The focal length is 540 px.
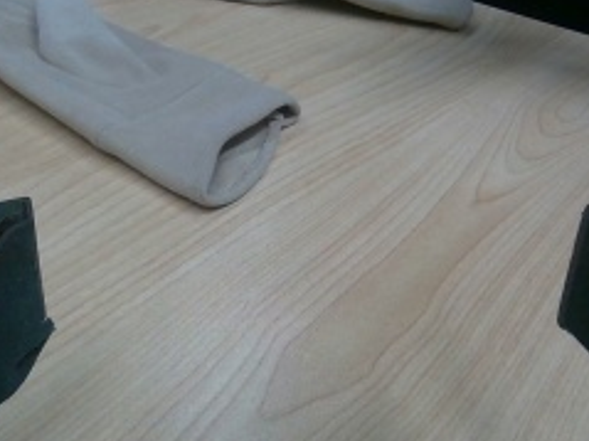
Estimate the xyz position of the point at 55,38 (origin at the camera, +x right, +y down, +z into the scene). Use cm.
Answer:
(-11.9, -9.1, 25.5)

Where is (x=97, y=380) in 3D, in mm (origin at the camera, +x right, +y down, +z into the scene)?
(-53, 43, 140)

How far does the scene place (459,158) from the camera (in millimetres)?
244

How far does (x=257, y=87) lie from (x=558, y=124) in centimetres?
15.1

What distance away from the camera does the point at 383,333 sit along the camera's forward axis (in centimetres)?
16.4

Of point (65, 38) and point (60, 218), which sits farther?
point (65, 38)

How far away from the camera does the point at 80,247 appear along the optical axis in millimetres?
176

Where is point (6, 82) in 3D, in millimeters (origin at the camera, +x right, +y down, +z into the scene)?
(-141, -67, 248)

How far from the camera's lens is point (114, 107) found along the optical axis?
23.3 cm

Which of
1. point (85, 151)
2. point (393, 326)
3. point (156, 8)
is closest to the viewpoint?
point (393, 326)

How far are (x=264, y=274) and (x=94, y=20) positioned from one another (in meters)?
0.182

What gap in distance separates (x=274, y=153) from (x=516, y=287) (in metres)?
0.108

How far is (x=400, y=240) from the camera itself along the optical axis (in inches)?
7.77

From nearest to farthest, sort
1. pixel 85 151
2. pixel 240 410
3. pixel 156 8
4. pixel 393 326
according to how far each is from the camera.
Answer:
pixel 240 410
pixel 393 326
pixel 85 151
pixel 156 8

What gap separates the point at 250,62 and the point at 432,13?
0.142m

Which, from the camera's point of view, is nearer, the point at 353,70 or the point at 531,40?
the point at 353,70

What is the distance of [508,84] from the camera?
0.308 m

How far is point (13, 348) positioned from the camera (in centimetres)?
8.1

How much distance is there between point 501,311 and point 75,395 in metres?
0.130

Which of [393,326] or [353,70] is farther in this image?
[353,70]

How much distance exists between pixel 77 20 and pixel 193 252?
0.535 ft

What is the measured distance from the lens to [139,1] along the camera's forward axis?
36.0cm

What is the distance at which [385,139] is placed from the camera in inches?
9.83
